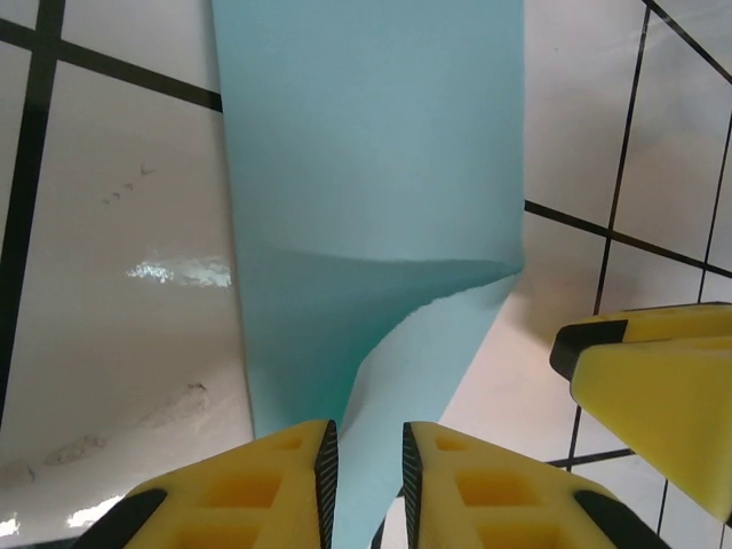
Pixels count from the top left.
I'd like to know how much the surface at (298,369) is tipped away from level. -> 0°
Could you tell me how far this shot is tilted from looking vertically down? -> 33°
